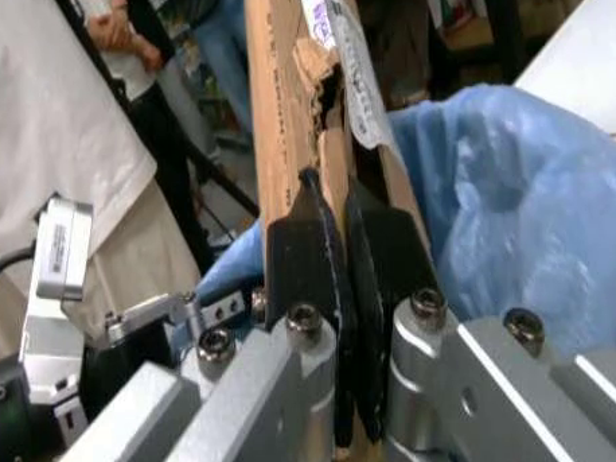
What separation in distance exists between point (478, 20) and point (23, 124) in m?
2.60

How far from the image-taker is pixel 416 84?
2089 millimetres

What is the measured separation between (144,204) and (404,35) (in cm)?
151.0

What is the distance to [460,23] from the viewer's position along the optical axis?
107.96 inches

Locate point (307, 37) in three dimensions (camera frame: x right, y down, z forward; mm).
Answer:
(0, -50, 147)

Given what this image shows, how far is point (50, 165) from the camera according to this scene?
2.338ft

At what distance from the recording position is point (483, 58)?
2.08 meters

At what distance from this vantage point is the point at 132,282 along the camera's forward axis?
756mm

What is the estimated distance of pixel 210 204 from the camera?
3.04 m

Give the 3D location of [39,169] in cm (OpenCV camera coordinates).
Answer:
(-45.8, -7.9, 71.0)

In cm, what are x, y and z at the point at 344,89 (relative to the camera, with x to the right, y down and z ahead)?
(1.2, -3.4, 13.9)

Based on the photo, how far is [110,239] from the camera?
2.464 ft

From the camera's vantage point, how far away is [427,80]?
2.10 meters

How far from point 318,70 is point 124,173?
2.338ft

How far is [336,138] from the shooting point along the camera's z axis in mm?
136
